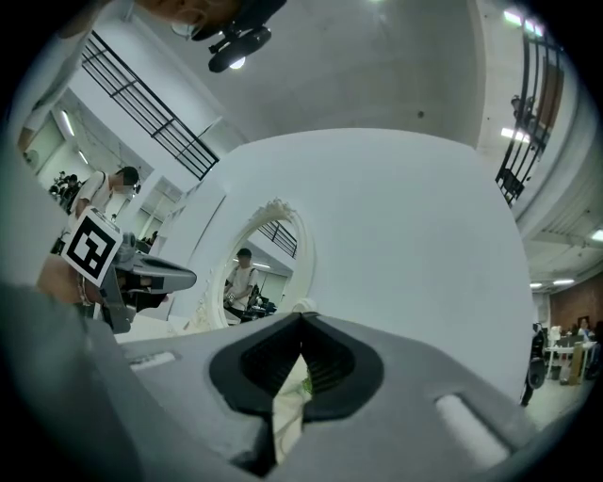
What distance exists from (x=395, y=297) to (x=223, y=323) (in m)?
0.677

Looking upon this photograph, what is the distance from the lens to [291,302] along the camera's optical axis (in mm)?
421

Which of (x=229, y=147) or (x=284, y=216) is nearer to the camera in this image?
(x=284, y=216)

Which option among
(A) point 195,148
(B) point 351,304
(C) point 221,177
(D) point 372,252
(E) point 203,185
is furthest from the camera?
(A) point 195,148

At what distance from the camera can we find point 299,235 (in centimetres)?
54.5

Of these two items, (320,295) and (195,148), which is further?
(195,148)

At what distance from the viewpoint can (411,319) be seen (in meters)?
0.290

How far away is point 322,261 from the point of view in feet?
1.630

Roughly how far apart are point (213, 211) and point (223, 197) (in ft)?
0.623

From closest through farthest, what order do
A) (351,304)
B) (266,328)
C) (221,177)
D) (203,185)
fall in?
(266,328) < (351,304) < (203,185) < (221,177)

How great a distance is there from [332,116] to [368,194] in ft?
14.399

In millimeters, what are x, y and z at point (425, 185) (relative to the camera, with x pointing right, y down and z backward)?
(490, -217, -443)

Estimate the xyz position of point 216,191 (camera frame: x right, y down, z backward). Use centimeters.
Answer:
(-84.4, -47.7, -123.1)

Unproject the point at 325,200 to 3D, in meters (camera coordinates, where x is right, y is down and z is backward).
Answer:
(0.107, -0.187, -0.642)

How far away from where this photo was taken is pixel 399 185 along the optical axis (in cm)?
49.8

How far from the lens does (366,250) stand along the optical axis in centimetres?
44.3

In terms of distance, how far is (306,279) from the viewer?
1.527 feet

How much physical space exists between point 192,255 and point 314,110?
4.649 m

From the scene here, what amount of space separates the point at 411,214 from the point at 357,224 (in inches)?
7.78

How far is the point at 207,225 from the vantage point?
117.3 centimetres

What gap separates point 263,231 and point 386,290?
659 millimetres

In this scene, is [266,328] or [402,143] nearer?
[266,328]

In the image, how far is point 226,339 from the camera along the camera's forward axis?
6.2cm
